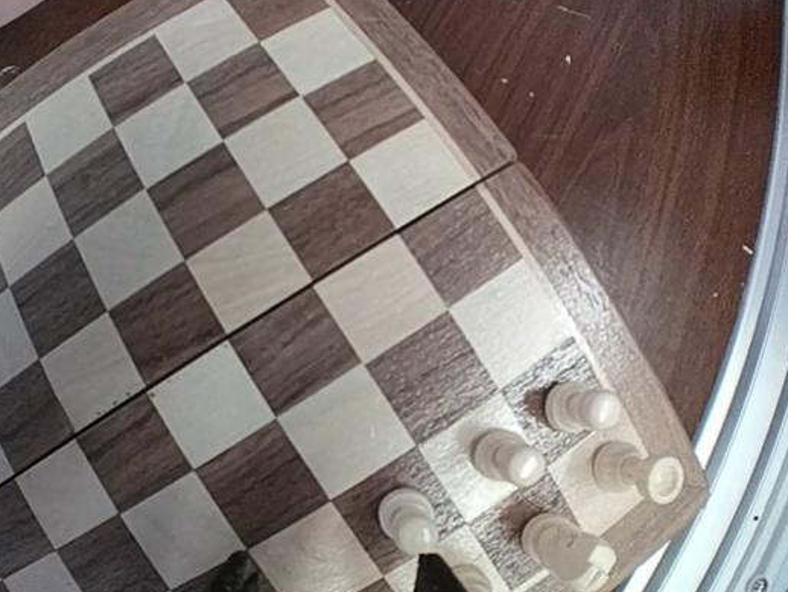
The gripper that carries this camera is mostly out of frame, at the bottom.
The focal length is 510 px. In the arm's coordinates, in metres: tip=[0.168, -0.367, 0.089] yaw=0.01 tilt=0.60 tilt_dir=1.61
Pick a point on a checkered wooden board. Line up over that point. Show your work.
Checkered wooden board: pixel (221, 303)
Where the gripper would land: (341, 520)
Error right in the image ≈ -0.036 m
Error up in the image ≈ 0.065 m
Image right, in the arm's axes = (cos(yaw), sin(yaw)) = (cos(0.01), sin(0.01)) = (1.000, 0.010)
Image up, in the arm's axes = (-sin(yaw), cos(yaw)) = (-0.010, 1.000)
Move = error right * image right + error up * image up = -0.036 * (1.000, 0.010) + 0.065 * (-0.010, 1.000) = (-0.037, 0.065) m
Target = tip + move = (0.168, -0.367) + (-0.037, 0.065) = (0.131, -0.302) m
Length of the move = sqrt((-0.037)^2 + 0.065^2) = 0.075 m
Lined up before moving (within 0.02 m)? 0.075 >= 0.02, so no
